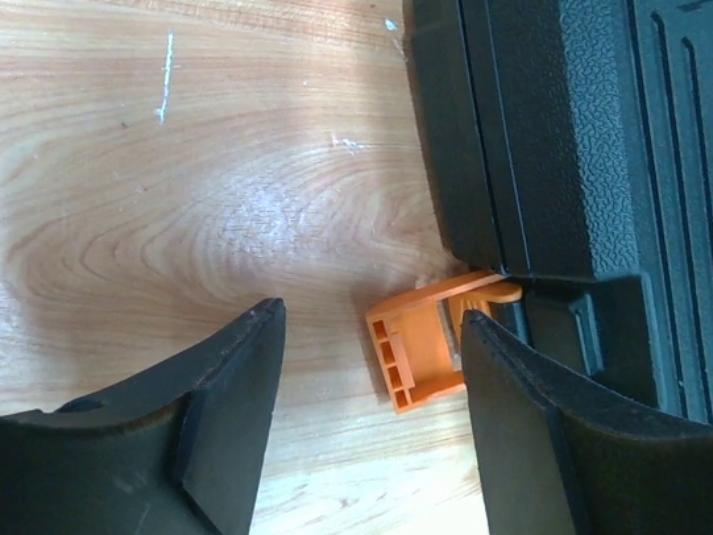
**Question:** So how far away from us is the point at (402, 395) in this picture (inches)? Leave out the unit.
**Answer:** 6.8

**Question:** How far is the point at (281, 376) away from the point at (340, 510) (inches)? Leave out the unit.
**Answer:** 2.1

**Question:** how far away is the point at (340, 510) from the camera in this shot
Report lengths in inches. Leave out the unit.
**Answer:** 6.8

**Question:** What is the depth value of the point at (372, 311) (inches)? Leave out the unit.
**Answer:** 6.4

**Question:** Depth of the point at (106, 90) from the viewer (inches)? Leave out the unit.
**Answer:** 4.9

